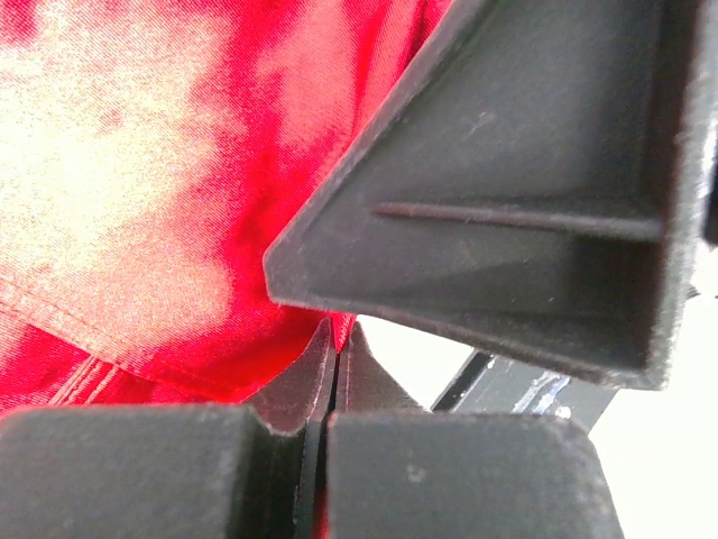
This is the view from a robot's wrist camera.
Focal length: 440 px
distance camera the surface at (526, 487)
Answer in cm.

3.0 cm

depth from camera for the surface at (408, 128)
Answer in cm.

7.5 cm

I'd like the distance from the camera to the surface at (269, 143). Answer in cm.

13.4 cm

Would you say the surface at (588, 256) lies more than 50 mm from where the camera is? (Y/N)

Y

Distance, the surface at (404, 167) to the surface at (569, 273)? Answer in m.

0.034 m

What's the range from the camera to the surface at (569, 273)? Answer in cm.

7.5 cm

